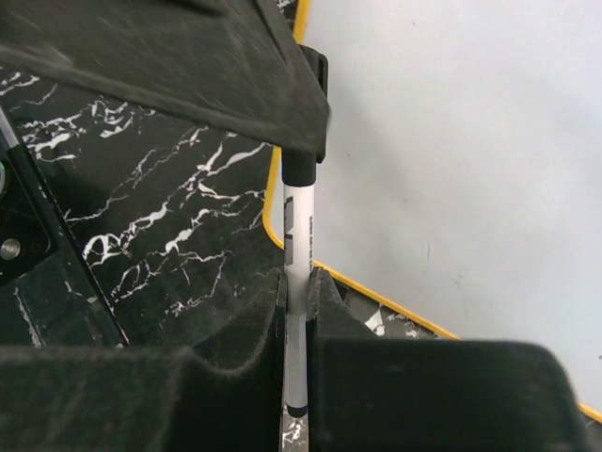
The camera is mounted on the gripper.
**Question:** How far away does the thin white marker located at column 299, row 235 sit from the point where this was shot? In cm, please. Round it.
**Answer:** 13

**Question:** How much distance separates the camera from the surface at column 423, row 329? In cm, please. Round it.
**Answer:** 32

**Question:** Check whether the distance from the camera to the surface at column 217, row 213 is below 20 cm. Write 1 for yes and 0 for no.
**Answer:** 0

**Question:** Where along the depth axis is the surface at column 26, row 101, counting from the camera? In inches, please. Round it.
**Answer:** 17

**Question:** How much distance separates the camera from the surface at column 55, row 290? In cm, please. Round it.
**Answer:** 38

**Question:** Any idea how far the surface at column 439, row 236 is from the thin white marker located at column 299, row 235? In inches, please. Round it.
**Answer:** 5

